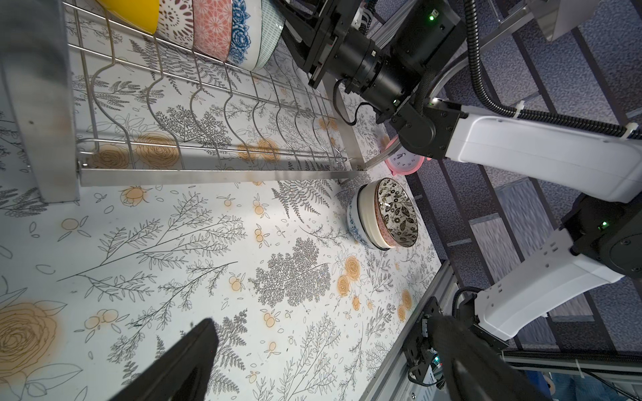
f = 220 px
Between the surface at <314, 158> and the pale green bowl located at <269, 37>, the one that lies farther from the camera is the surface at <314, 158>.
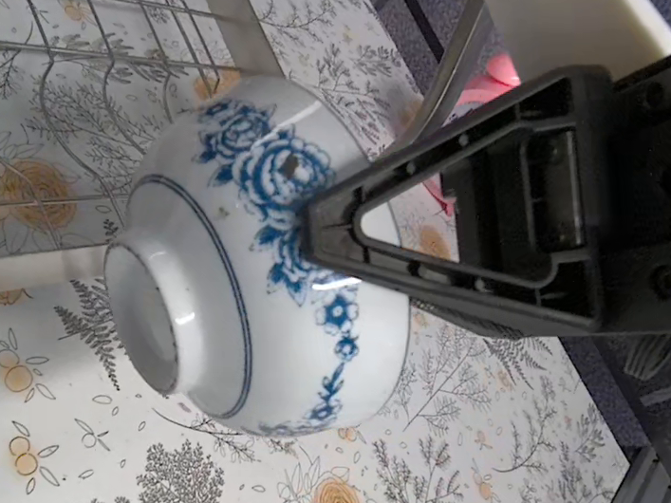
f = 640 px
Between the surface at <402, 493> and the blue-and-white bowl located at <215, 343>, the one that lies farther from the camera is the surface at <402, 493>.
